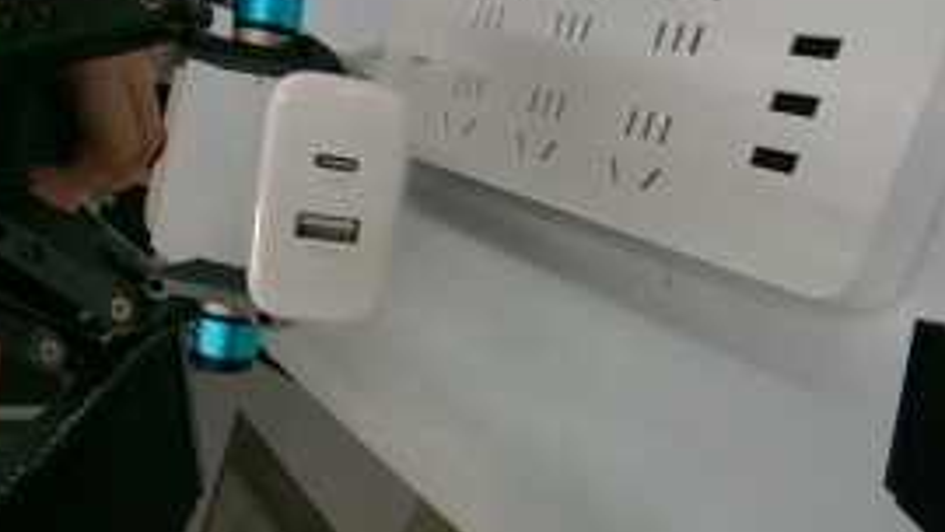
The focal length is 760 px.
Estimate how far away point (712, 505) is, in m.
0.221
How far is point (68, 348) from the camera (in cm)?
18.1
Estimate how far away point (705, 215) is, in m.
0.200
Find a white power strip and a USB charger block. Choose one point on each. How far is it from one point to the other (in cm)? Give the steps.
White power strip: at (701, 85), depth ≈ 20.4 cm
USB charger block: at (330, 187), depth ≈ 14.3 cm
Gap in the image plane ≈ 9.6 cm
Depth gap = 20.4 - 14.3 = 6.1 cm
Distance = sqrt(gap in the image plane^2 + depth gap^2) = sqrt(9.6^2 + 6.1^2) = 11.4 cm
